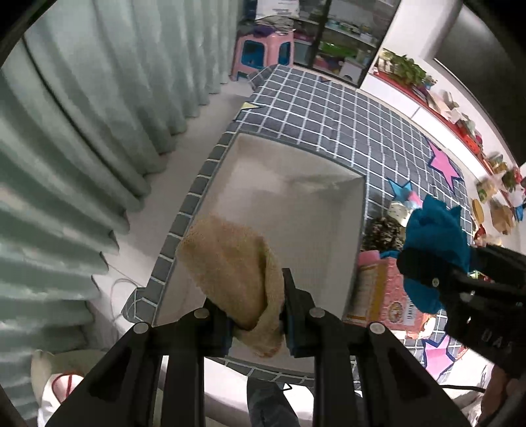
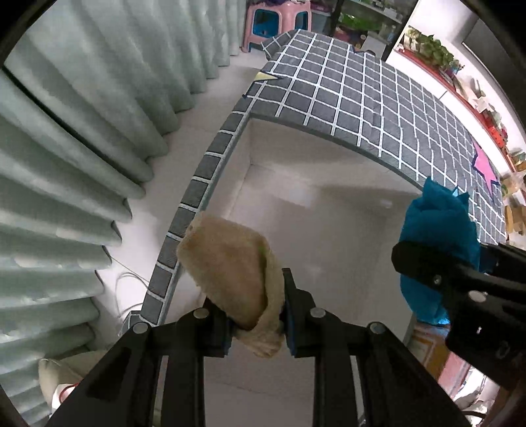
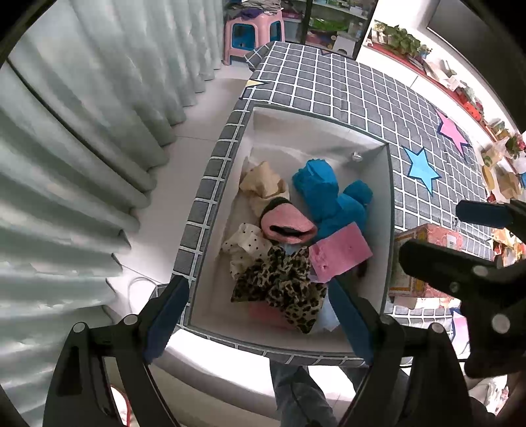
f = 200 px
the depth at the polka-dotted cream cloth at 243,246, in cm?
22.5 centimeters.
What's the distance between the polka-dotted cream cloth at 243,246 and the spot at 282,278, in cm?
5.8 centimeters.
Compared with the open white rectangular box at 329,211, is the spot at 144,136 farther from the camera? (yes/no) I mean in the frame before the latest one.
Yes.
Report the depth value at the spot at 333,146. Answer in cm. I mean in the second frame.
16.1 centimeters.
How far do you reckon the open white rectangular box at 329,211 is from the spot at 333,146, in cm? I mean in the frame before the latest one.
9.6 centimeters.
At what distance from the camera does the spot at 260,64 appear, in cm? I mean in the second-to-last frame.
98.3 centimeters.
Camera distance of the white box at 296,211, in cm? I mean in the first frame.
33.9 centimeters.
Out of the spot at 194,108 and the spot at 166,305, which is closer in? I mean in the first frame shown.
The spot at 166,305.
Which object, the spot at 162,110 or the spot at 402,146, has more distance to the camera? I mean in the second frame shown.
The spot at 162,110.
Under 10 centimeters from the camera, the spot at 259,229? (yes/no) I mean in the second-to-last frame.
No.
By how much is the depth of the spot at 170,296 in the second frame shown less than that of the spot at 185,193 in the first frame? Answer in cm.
80.0 centimeters.
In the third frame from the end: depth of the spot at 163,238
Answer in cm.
85.3 centimeters.
